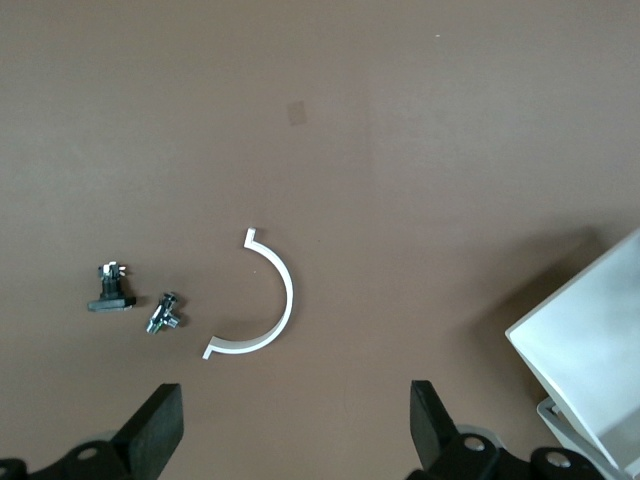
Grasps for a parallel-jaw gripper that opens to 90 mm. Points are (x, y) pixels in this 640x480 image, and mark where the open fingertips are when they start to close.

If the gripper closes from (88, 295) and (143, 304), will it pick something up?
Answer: Yes

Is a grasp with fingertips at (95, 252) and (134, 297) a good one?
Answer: No

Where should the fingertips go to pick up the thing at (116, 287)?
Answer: [[99, 257], [132, 314]]

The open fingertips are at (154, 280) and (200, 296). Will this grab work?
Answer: No

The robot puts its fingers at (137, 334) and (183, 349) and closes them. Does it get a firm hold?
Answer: No

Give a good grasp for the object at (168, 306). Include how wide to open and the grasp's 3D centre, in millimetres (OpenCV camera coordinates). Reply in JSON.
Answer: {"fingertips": [[148, 307], [188, 322]], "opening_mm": 59, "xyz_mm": [-220, 101, 550]}

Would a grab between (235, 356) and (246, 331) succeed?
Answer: Yes

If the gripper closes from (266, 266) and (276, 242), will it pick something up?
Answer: Yes

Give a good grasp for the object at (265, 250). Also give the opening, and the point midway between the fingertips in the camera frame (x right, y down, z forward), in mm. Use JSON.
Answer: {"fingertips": [[275, 310], [295, 317]], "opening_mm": 30, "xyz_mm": [-54, 101, 559]}

